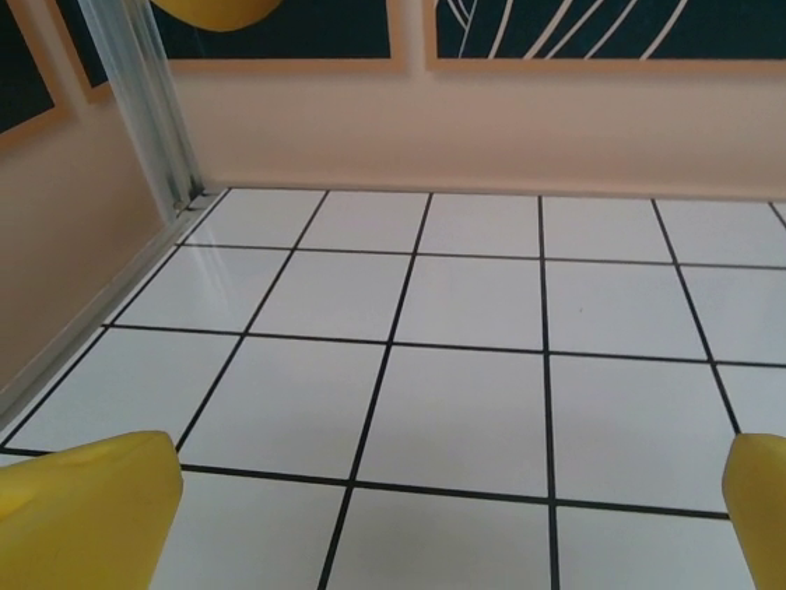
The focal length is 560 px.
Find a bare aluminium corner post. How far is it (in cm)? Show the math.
Pixel: (133, 59)
Opposite edges: (106, 72), (164, 49)
Span in the image = sqrt((164 - 106)^2 + (72 - 49)^2) = 62 px
Physical span: about 5.5 cm
Depth = focal length * physical span / span in the image = 560 * 5.5 / 62 = 49.7 cm
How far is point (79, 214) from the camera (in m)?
0.452
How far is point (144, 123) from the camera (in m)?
0.518
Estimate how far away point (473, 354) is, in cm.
34.8
